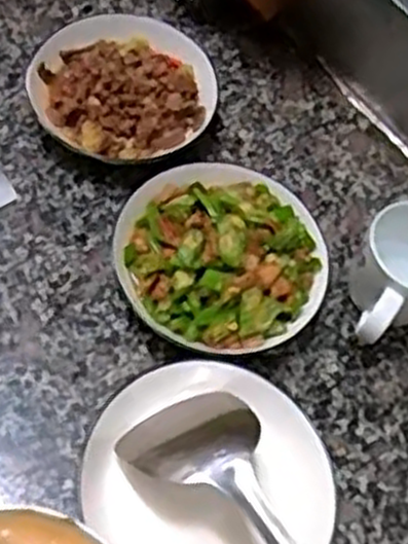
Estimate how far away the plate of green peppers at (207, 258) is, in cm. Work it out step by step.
Edges: (112, 256), (328, 256)
Actual size ~ 18.0 cm
Apparent size = 328 - 112 = 216 px
Focal length ~ 820 px
Distance = focal length * actual size / apparent size = 820 * 18.0 / 216 = 68.3 cm
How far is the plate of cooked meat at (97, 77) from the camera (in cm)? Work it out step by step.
Edges: (25, 89), (217, 89)
Actual size ~ 18.4 cm
Apparent size = 217 - 25 = 192 px
Distance = focal length * actual size / apparent size = 820 * 18.4 / 192 = 78.6 cm
